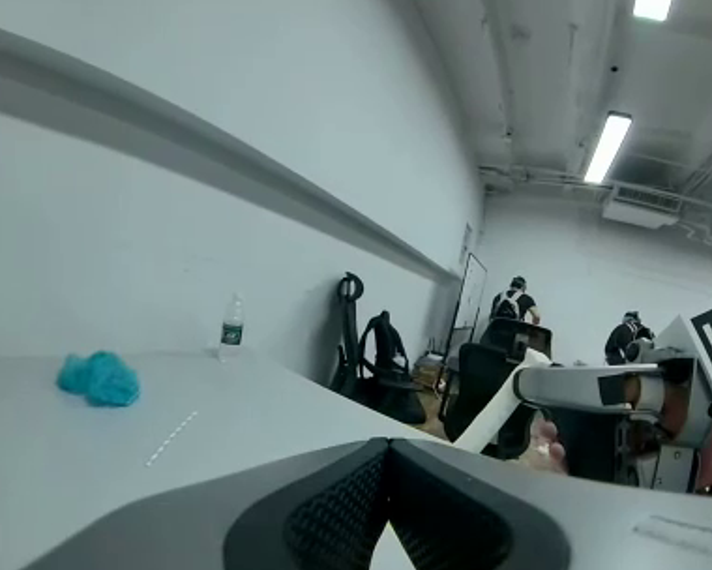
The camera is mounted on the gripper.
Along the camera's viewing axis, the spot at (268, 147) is 1.0 meters out.
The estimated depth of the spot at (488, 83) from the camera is 2.2 meters.
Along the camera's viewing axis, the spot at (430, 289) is 3.3 meters out.
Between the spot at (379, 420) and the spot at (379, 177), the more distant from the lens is the spot at (379, 177).
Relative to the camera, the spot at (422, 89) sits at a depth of 1.9 meters.
